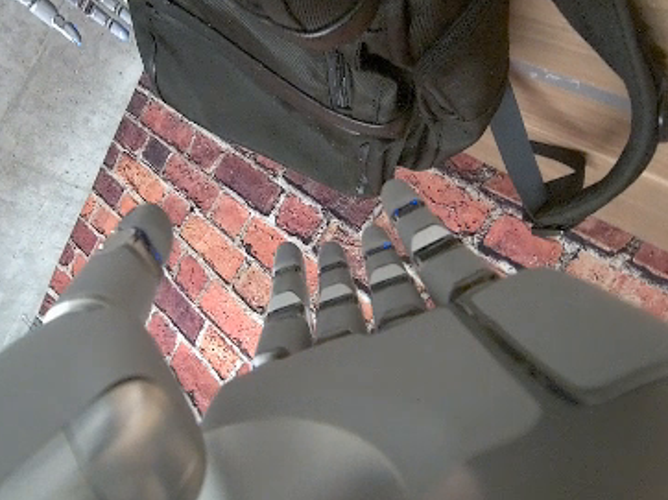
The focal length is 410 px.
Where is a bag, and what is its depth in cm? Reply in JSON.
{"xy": [318, 4], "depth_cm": 15.7}
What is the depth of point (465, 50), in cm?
21.5
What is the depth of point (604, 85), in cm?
30.8
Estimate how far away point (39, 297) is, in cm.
126.3
